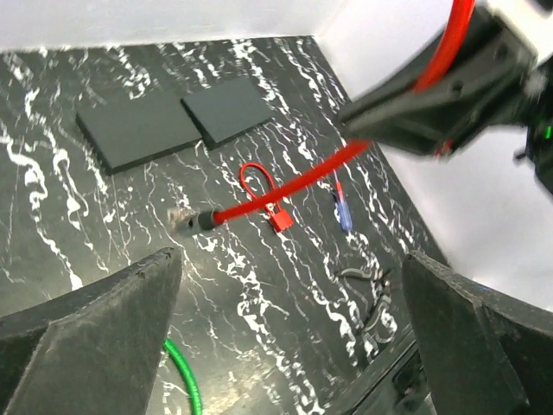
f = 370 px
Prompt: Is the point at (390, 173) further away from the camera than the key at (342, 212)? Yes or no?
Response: yes

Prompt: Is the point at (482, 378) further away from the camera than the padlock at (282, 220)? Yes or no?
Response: no

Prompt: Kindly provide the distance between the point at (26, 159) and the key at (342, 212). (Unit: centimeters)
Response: 53.8 cm

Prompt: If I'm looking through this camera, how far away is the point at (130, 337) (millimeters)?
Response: 106 mm

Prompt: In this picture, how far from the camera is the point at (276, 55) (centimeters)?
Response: 86.1 cm

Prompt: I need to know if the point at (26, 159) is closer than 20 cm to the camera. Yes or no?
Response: no

